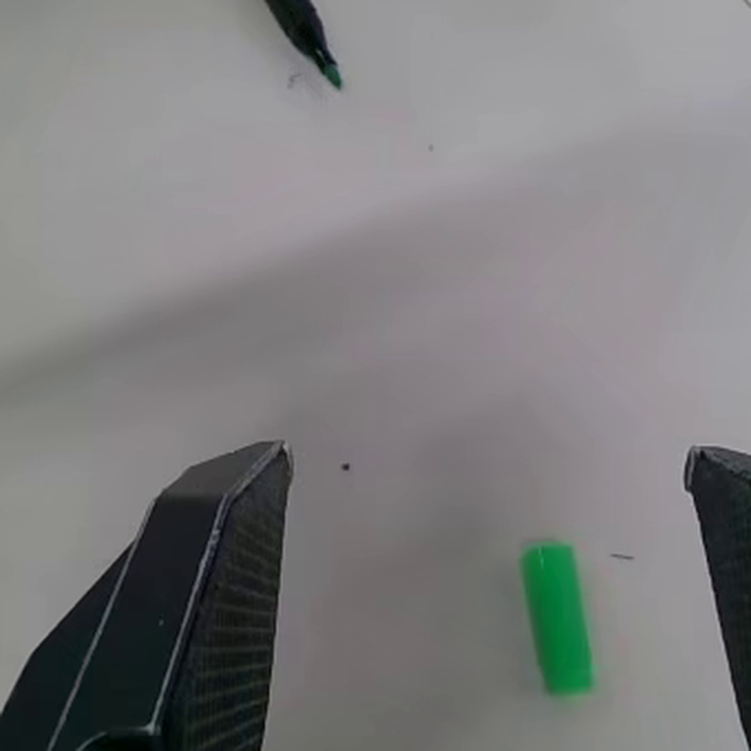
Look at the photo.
Prompt: How long is the cap located at 557,612 at its longest point?
Response: 3.2 cm

Prompt: What's the minimum gripper opening that fits around the cap located at 557,612?
Response: 1.2 cm

Prompt: How far away from the viewer does the cap located at 557,612 sit?
Response: 17.4 cm

